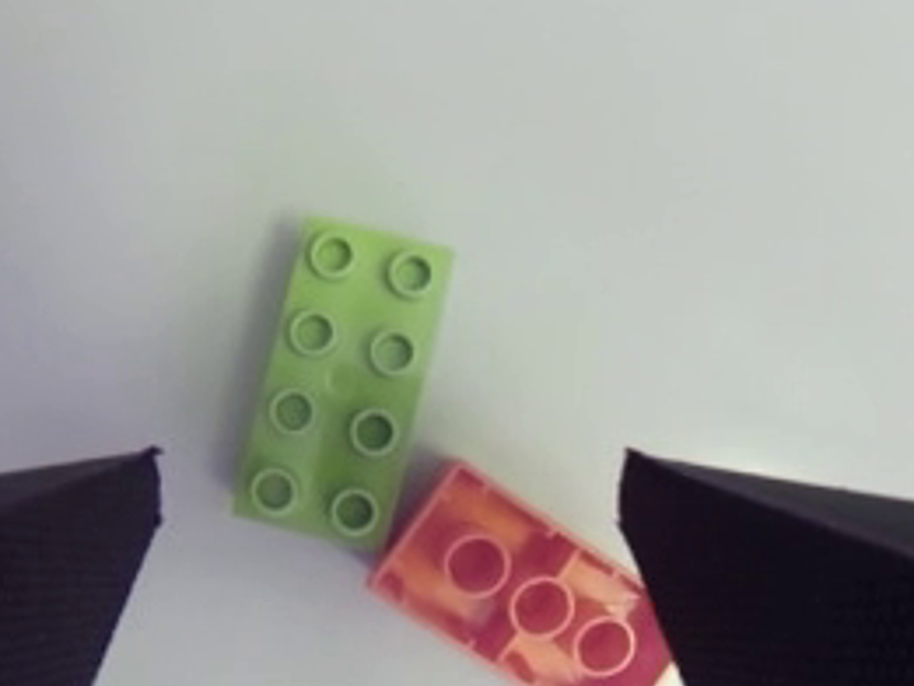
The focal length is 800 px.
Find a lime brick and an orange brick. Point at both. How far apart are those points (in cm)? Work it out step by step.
Lime brick: at (344, 379), depth ~ 15.4 cm
Orange brick: at (530, 593), depth ~ 14.7 cm
Offset across the image ~ 5.6 cm
Depth offset = 15.4 - 14.7 = 0.7 cm
Total distance = sqrt(offset across the image**2 + depth offset**2) = sqrt(5.6**2 + 0.7**2) = 5.6 cm
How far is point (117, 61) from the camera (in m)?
0.19
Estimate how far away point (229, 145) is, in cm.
18.4
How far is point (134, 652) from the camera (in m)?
0.16
